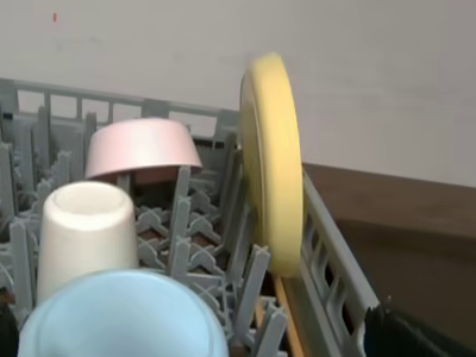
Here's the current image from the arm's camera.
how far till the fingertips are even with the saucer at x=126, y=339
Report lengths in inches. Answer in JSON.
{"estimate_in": 2.2}

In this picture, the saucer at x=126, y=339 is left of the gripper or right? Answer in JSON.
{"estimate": "left"}

